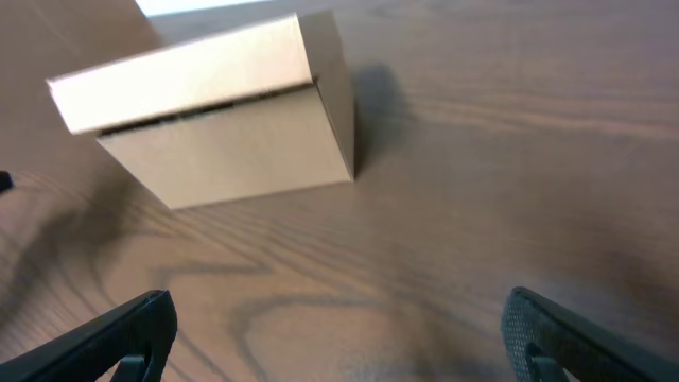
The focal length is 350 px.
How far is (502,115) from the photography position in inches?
11.94

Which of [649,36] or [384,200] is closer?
[384,200]

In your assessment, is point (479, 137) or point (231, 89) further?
point (479, 137)

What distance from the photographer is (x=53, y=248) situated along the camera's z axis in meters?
0.361

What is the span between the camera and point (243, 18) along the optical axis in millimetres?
670

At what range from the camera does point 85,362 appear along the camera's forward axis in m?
0.065

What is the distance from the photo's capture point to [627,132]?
0.256 metres

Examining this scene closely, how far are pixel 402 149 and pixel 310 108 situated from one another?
0.106 meters

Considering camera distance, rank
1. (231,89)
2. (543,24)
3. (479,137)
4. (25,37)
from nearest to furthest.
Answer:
(231,89), (479,137), (543,24), (25,37)

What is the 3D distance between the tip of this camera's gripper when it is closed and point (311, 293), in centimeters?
15.4

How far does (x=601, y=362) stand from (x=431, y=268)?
17.2 cm

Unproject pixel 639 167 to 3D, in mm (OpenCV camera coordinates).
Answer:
(209, -15, 235)

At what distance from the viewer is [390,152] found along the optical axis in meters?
0.313

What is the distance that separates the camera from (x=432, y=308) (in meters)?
0.213

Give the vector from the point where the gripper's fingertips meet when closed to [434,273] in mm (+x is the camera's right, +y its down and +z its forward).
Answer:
(65, 20, 133)

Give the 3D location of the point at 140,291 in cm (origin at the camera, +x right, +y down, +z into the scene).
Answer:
(-16.5, 8.6, 28.8)

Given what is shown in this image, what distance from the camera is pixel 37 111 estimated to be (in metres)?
0.651

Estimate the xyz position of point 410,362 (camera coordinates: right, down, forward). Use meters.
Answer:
(0.042, 0.099, 0.197)

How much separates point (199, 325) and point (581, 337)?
0.248 m

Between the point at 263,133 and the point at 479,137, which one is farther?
the point at 479,137

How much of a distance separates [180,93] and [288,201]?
124mm

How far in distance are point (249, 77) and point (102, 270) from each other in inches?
9.47

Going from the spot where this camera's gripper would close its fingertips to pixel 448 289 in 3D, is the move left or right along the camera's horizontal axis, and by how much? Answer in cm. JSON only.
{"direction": "right", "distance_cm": 7.1}

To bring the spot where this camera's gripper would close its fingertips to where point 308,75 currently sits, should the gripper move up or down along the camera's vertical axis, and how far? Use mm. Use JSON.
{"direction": "up", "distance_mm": 105}

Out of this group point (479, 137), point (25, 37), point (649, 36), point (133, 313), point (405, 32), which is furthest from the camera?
point (25, 37)

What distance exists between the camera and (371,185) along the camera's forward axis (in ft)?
0.963

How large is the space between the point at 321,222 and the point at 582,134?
21.6 cm
